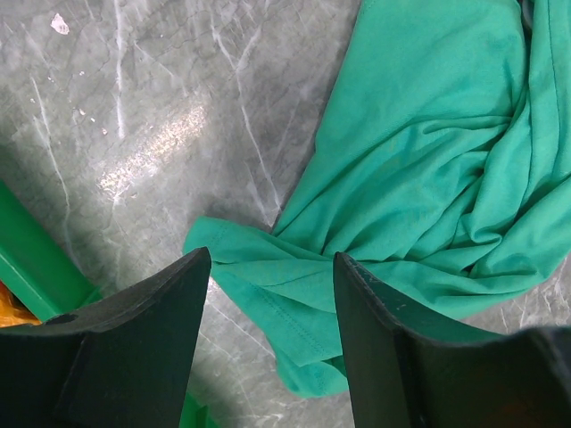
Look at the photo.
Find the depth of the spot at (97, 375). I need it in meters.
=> approx. 0.063 meters
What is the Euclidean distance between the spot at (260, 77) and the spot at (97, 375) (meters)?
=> approx. 0.197 meters
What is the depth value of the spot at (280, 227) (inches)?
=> approx. 9.5 inches
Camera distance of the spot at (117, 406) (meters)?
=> approx. 0.072 meters
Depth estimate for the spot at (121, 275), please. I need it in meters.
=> approx. 0.240 meters
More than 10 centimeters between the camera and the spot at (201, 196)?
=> yes
